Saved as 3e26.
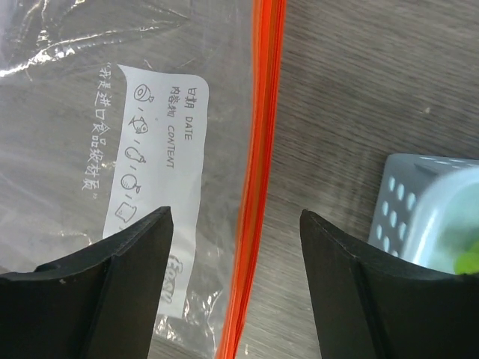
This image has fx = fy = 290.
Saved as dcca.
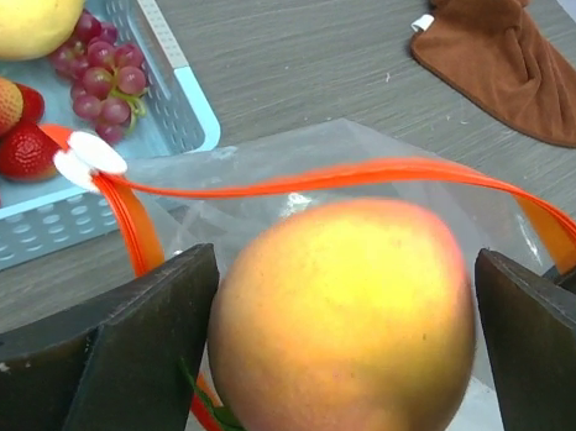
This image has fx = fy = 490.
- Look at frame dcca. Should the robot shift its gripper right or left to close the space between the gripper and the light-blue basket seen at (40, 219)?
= left
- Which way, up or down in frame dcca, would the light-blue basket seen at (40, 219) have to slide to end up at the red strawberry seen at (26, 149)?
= up
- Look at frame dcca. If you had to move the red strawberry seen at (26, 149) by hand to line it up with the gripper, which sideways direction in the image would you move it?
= right
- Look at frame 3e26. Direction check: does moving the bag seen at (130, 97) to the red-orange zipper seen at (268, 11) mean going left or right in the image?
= right
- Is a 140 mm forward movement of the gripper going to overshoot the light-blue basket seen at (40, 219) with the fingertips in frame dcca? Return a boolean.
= true
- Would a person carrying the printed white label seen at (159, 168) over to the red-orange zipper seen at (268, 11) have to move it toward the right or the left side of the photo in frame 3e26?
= right
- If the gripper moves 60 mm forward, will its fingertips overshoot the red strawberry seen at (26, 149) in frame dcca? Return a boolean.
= false
